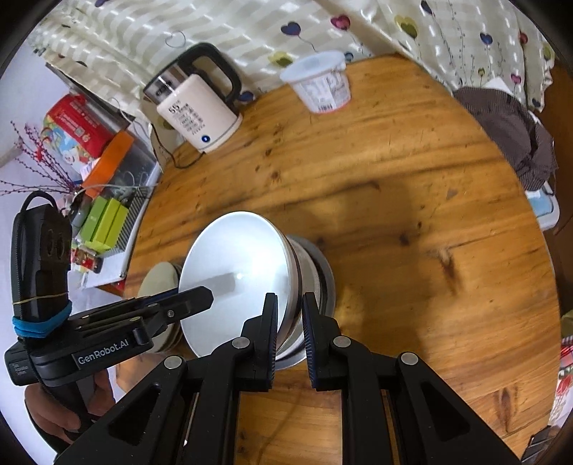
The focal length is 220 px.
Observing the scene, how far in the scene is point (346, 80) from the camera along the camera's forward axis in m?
0.287

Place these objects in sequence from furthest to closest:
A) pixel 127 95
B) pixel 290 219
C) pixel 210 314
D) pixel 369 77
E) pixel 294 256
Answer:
pixel 127 95, pixel 369 77, pixel 290 219, pixel 210 314, pixel 294 256

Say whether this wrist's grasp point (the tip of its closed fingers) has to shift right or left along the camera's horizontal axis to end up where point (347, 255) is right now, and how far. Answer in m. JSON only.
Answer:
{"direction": "right", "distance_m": 0.060}

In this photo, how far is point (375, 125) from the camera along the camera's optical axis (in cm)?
26.9

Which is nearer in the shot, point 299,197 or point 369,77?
point 299,197

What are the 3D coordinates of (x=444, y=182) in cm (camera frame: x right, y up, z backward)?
(17.2, 6.5, -18.8)

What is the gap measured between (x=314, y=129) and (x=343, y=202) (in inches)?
6.47

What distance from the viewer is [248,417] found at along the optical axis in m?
0.184

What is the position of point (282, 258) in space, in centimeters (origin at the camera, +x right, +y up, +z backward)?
(-0.3, -1.1, -16.3)

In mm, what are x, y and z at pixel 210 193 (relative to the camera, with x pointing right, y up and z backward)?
(-141, 92, -387)

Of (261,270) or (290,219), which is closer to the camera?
(261,270)

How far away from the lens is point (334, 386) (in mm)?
68

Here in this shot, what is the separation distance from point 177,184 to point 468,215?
1.896 feet

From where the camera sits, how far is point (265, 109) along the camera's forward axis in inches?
17.51

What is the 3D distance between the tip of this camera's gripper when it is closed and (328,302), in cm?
4.9

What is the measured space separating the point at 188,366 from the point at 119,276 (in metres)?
0.623

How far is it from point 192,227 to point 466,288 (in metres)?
0.406

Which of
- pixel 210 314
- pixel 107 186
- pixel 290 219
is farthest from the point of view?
pixel 107 186

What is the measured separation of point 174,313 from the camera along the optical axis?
5.25 inches

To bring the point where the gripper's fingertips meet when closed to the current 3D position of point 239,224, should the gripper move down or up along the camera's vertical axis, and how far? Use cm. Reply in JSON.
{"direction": "up", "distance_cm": 5.0}

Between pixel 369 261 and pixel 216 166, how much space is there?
0.364 m

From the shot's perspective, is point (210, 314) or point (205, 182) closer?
point (210, 314)

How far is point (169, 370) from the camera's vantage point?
60 mm

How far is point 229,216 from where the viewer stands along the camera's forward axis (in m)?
0.161

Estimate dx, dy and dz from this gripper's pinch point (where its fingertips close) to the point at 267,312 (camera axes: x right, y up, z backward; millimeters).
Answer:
(-10, 4, 30)

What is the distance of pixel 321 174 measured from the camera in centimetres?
27.6

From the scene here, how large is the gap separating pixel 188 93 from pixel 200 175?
19.0cm
